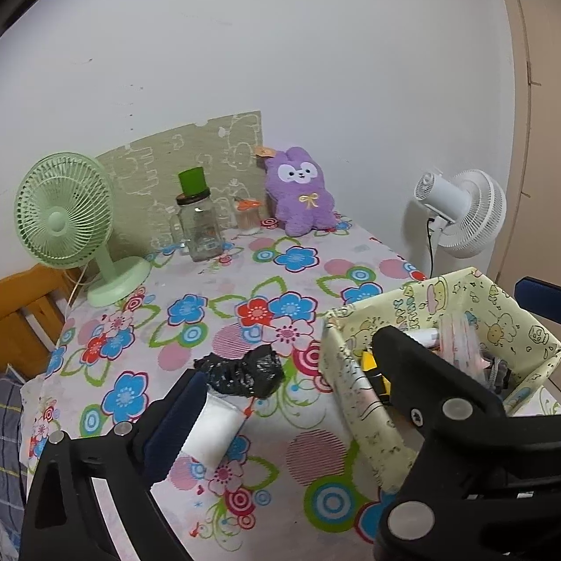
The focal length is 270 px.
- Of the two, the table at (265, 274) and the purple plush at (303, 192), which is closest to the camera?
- The table.
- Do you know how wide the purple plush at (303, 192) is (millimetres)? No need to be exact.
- Approx. 131 mm.
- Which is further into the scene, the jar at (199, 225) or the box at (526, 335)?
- The jar.
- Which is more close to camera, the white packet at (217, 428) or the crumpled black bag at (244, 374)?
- The white packet.
